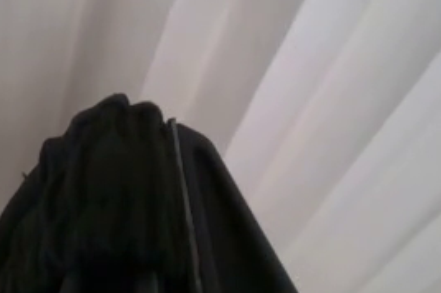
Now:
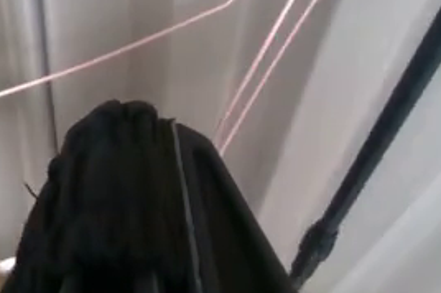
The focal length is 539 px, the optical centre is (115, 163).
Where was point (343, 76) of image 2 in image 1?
[20, 51]
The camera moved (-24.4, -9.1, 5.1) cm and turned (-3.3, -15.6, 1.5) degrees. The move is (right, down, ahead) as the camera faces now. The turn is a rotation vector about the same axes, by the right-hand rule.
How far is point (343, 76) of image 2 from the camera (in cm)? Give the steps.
In image 1: (20, 51)
Lens distortion: small
Corrected for the turn = (20, 51) rotated by (3.3, 15.6, -1.5) degrees = (164, 20)
Shift in x = 164 - 343 = -179 px
Pixels from centre = 164 - 115 = 49 px
Depth = (focal length * move right - pixels from centre * move ahead) / shift = (539 * (-24.4) - 49 * 5.1) / (-179) = (-13151.6 - 249.9) / (-179) = -13401.5 / (-179) = 74.9 cm
